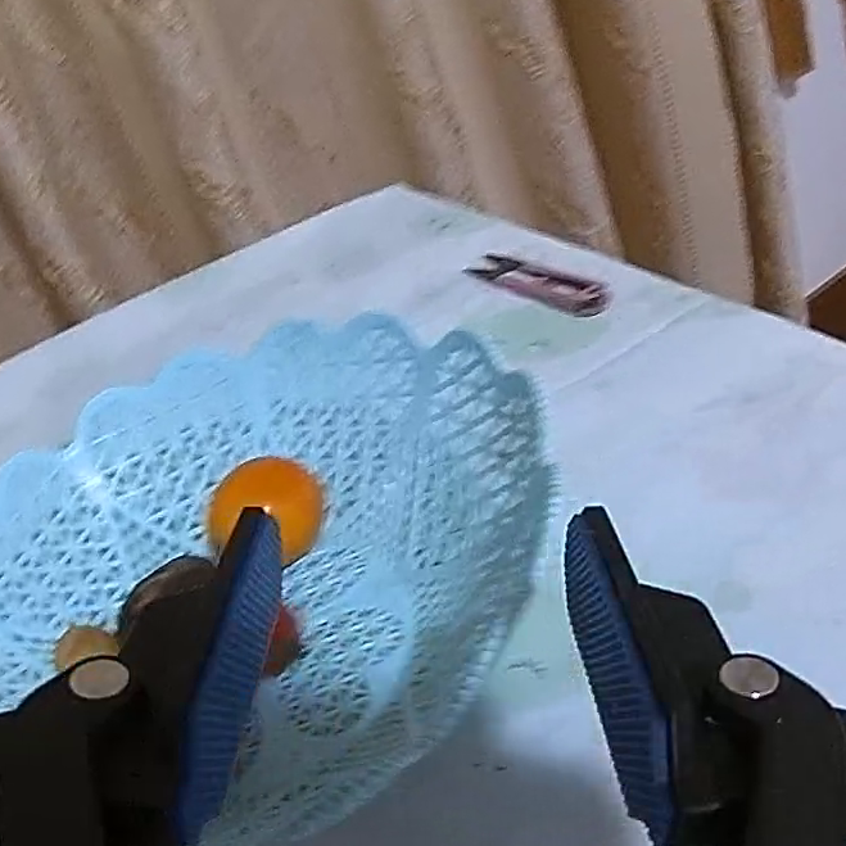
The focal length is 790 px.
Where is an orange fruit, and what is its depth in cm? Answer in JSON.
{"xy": [285, 489], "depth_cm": 24.7}
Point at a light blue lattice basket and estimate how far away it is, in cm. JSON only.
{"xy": [421, 443], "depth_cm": 25.4}
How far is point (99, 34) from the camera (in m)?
0.647
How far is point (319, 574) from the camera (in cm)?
24.5
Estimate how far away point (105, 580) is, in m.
0.260
